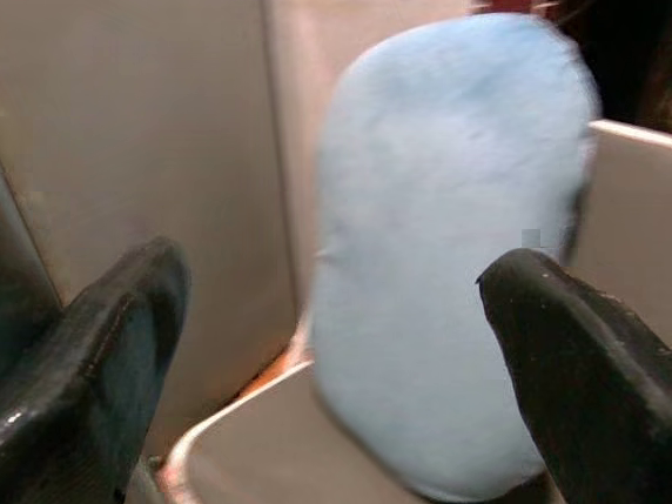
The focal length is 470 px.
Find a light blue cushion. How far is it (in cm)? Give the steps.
Position in the image: (456, 145)
Endpoints: (405, 483), (474, 17)
Span in the image = sqrt((474 - 405)^2 + (483 - 17)^2) = 471 px
Physical span ≈ 42.2 cm
Depth = focal length * physical span / span in the image = 470 * 42.2 / 471 = 42.1 cm
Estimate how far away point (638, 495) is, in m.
0.060
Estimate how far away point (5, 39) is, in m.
0.419
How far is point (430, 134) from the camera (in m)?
0.408
